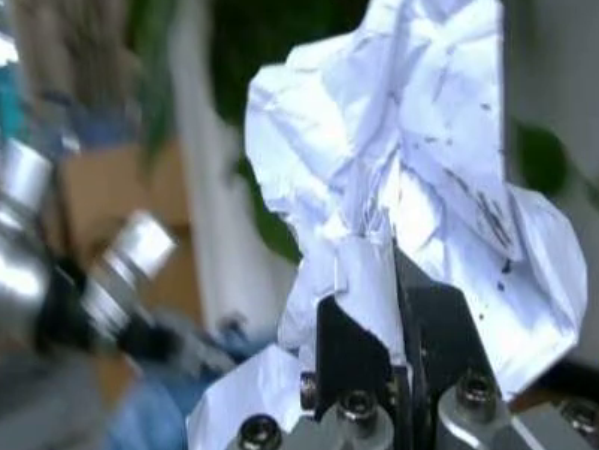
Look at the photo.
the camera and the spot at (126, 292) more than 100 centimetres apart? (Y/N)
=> N
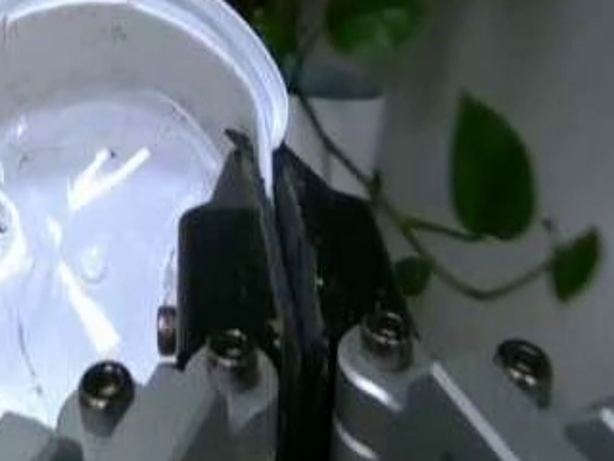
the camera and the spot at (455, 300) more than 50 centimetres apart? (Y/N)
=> Y
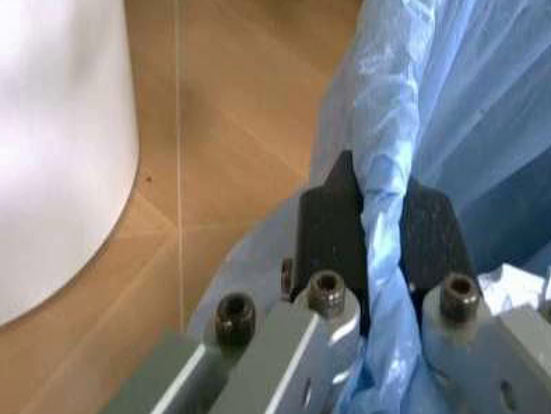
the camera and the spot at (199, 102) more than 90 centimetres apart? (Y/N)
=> N
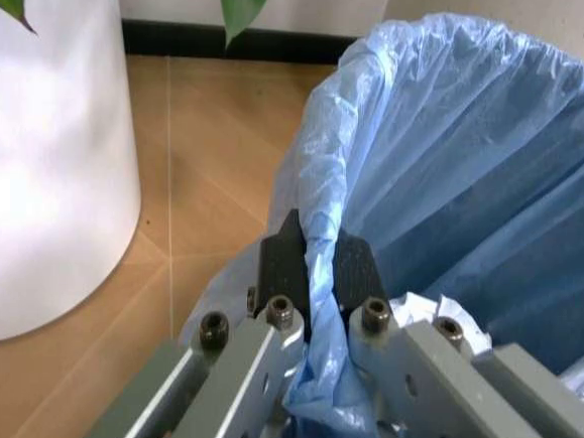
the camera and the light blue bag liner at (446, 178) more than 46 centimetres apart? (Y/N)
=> N
